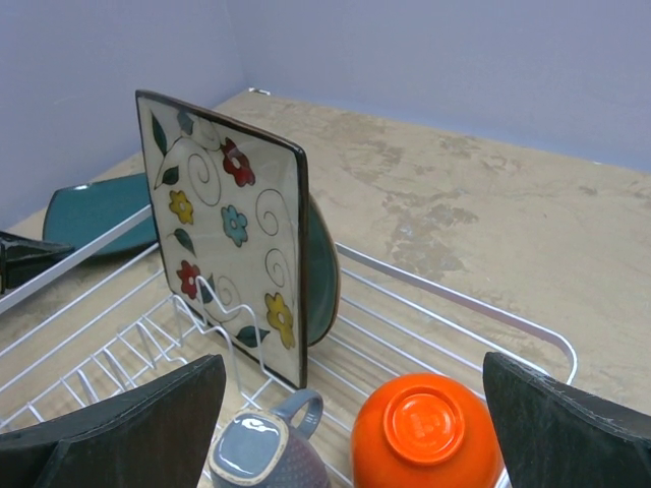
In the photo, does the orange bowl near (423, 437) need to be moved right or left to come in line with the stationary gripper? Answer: Left
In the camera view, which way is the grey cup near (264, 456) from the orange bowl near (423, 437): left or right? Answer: Left
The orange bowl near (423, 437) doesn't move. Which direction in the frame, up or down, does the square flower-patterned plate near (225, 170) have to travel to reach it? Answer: Down
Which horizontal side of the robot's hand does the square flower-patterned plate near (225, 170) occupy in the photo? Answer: Left
